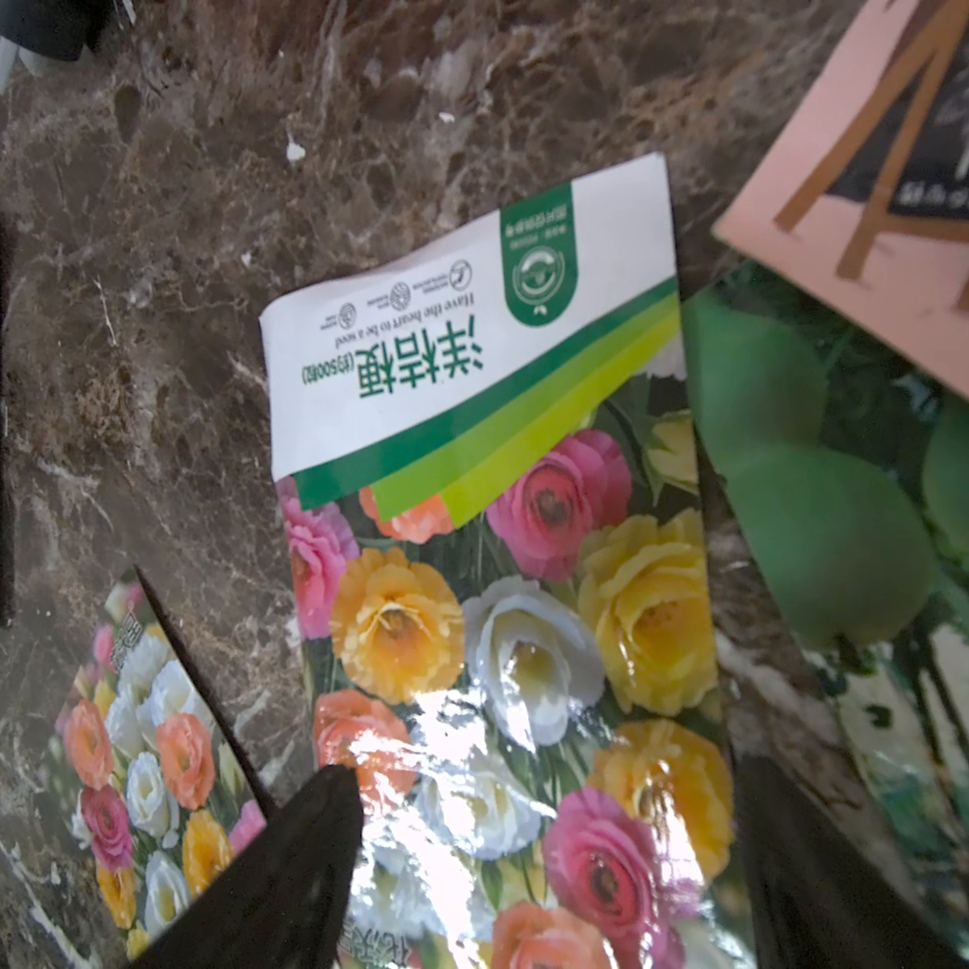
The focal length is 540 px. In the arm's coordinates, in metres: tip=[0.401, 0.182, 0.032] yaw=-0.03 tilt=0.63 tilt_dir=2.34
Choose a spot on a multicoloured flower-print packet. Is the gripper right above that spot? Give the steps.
Multicoloured flower-print packet: pixel (507, 631)
Where the gripper would land: (585, 746)
Error right in the picture ≈ -0.019 m
Error up in the picture ≈ 0.019 m
Picture right, in the arm's axes = (cos(yaw), sin(yaw)) = (cos(-0.03), sin(-0.03)) = (1.000, -0.030)
Picture up, in the arm's axes = (-sin(yaw), cos(yaw)) = (0.030, 1.000)
Move = error right · picture right + error up · picture up = -0.019 · (1.000, -0.030) + 0.019 · (0.030, 1.000) = (-0.018, 0.020) m
Target = tip + move = (0.401, 0.182) + (-0.018, 0.020) = (0.383, 0.202) m
Distance to move = √((-0.018)² + 0.020²) = 0.027 m
Lined up (within 0.02 m)? 0.027 ≥ 0.02, so no
